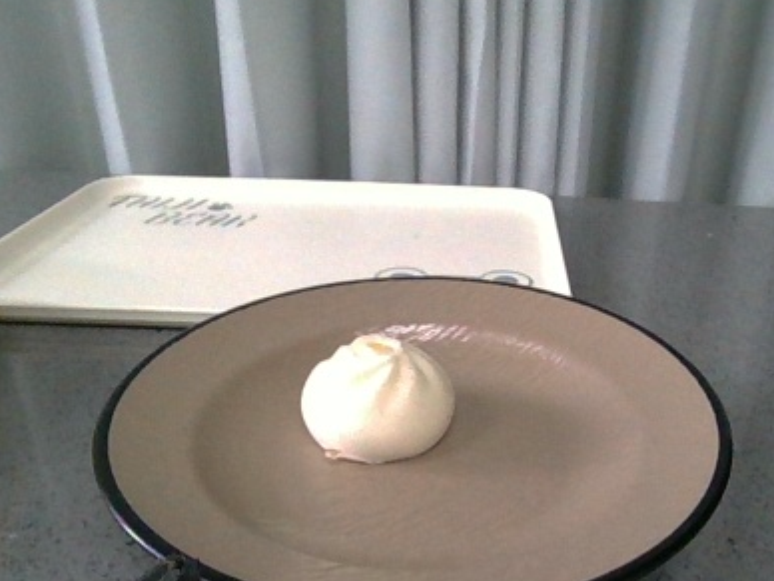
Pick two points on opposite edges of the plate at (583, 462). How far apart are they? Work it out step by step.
True size ~ 21.2 cm
Edge pixels: (94, 452), (729, 452)
Apparent size = 729 - 94 = 635 px
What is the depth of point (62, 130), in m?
0.76
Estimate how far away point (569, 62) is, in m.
0.65
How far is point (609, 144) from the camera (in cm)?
70.7
